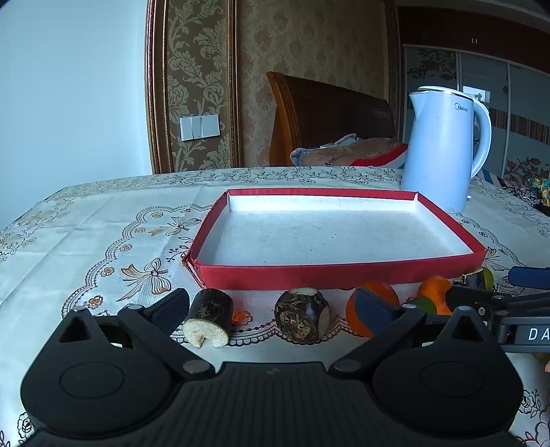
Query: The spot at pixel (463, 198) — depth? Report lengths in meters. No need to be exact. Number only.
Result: 0.40
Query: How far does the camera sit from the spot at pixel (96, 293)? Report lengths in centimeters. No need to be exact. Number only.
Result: 22
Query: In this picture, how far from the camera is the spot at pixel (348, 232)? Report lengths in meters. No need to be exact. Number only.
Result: 0.33
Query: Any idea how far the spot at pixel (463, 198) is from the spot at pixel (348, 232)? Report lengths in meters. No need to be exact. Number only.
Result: 0.29
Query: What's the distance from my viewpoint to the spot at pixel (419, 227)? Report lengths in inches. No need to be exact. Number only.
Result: 14
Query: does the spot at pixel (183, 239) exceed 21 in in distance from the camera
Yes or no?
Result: no
